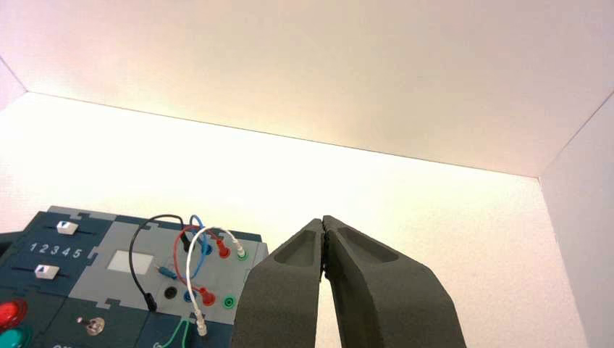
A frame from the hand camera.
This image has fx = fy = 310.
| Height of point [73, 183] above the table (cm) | 0 |
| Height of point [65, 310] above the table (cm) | 6 |
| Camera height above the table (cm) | 42 |
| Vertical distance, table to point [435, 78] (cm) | 15 |
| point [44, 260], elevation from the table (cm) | 6 |
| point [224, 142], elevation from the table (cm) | 0 |
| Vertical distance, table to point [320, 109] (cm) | 7 |
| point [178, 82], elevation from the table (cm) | 8 |
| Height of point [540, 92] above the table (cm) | 16 |
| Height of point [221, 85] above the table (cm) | 9 |
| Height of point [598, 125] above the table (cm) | 13 |
